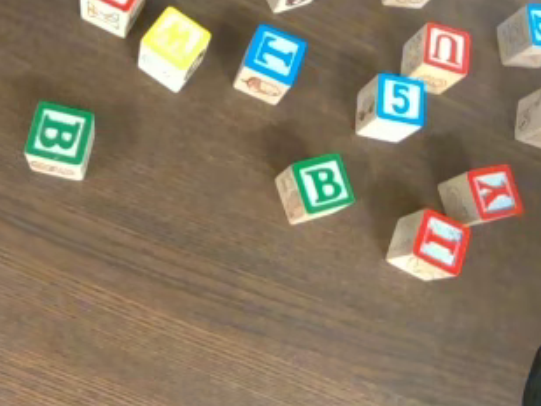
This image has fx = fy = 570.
camera depth of the spot at (65, 11) (cm) ... 34
camera depth of the spot at (268, 237) (cm) ... 34
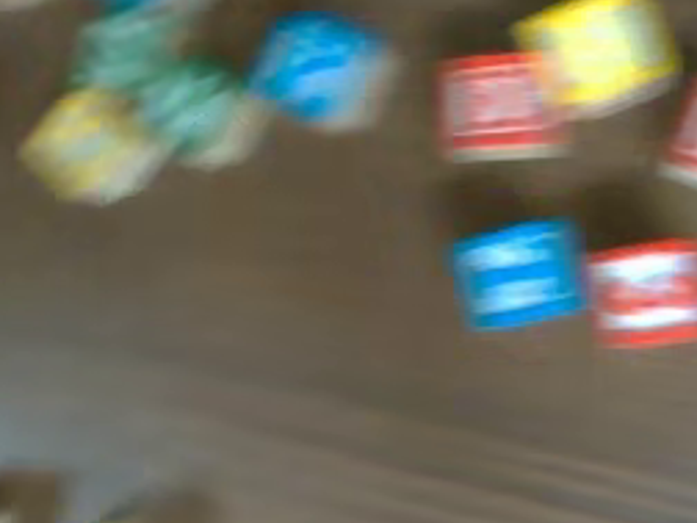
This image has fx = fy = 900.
camera depth of the spot at (51, 189) (cm) ... 38
camera depth of the spot at (45, 394) (cm) ... 37
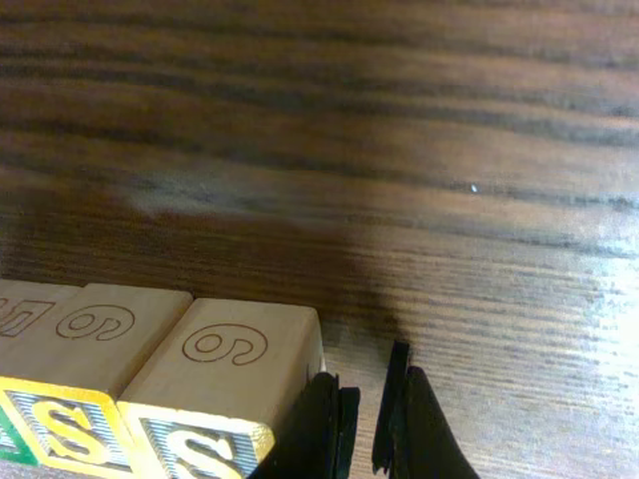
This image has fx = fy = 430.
camera depth of the spot at (203, 385) (cm) ... 8
camera depth of the spot at (11, 84) (cm) ... 9
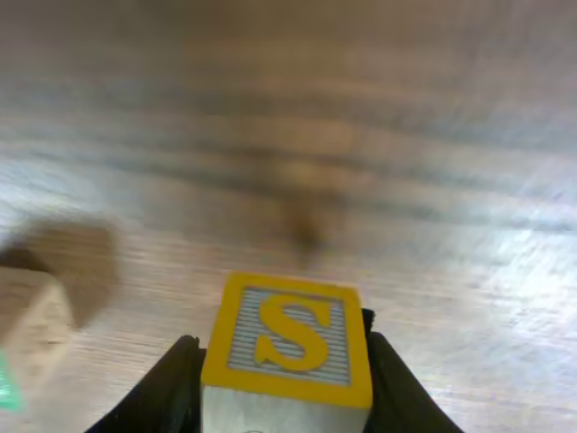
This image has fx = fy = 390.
camera depth of the spot at (17, 194) (cm) ... 11
camera depth of the spot at (393, 104) (cm) ... 9
